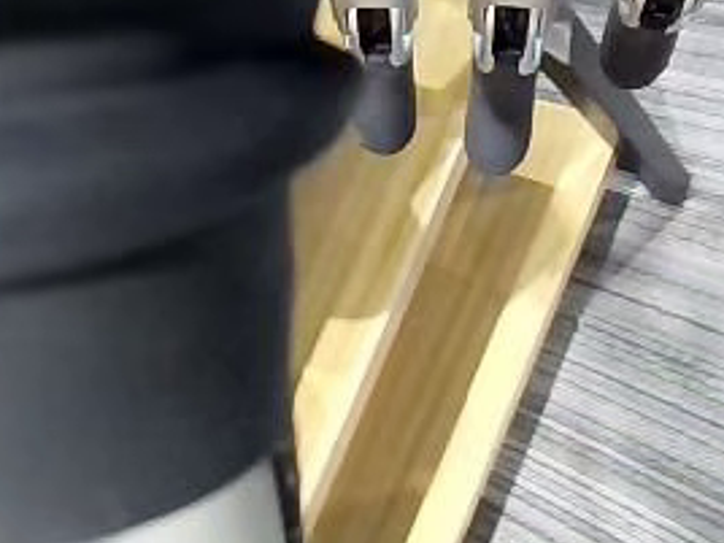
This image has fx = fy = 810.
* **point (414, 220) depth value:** 41.3 cm.
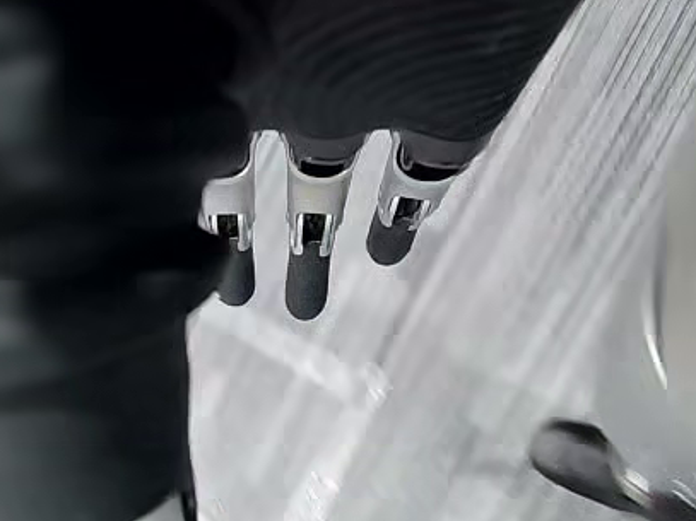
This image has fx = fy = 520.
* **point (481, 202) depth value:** 56.2 cm.
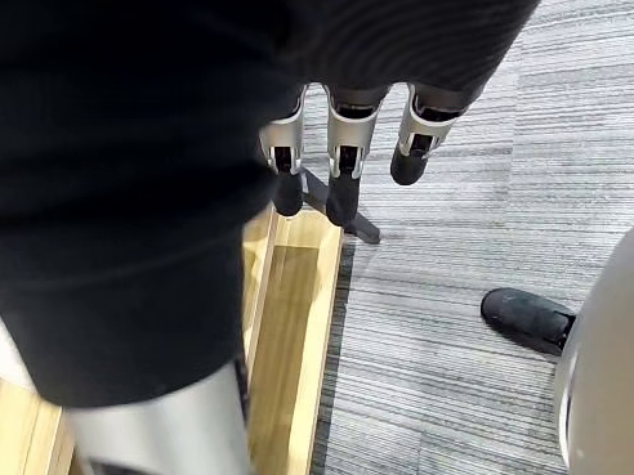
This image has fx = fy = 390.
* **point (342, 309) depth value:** 63.9 cm.
